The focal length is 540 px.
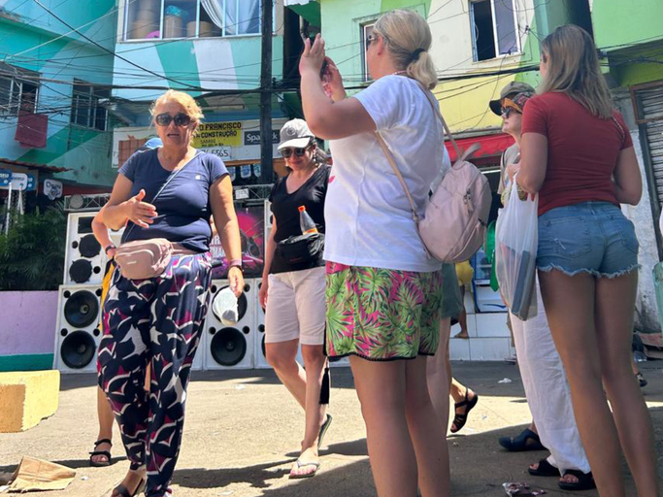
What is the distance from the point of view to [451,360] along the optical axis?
30.2ft

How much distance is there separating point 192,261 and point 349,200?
1.04 meters

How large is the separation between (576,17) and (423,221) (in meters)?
12.6

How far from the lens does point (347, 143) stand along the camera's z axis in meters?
1.73

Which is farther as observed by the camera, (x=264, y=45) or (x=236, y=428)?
(x=264, y=45)

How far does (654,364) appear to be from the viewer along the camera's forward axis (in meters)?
7.08

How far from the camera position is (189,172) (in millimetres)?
2589

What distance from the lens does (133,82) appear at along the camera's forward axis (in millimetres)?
16176

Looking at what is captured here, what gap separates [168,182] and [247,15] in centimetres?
1532

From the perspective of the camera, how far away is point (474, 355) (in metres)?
9.26

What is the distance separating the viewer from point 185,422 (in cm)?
415

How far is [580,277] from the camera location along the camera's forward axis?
6.15 ft

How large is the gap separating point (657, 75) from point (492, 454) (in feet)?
31.2

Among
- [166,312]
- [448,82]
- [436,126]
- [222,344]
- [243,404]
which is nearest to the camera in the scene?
[436,126]

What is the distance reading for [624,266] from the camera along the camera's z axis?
1894 mm

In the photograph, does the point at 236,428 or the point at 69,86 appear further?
the point at 69,86

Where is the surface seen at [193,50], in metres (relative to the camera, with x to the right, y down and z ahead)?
(-4.18, -5.99, 16.28)

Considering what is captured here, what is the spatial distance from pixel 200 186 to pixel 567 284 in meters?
1.67

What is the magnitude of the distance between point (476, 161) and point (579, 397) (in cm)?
1004

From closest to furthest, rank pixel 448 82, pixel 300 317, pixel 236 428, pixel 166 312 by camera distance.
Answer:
pixel 166 312 → pixel 300 317 → pixel 236 428 → pixel 448 82

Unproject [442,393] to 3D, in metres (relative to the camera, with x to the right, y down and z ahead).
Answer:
(0.50, 0.66, 2.45)

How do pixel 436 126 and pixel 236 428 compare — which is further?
pixel 236 428

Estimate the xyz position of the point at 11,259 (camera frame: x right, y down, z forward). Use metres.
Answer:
(-7.31, 0.26, 12.24)
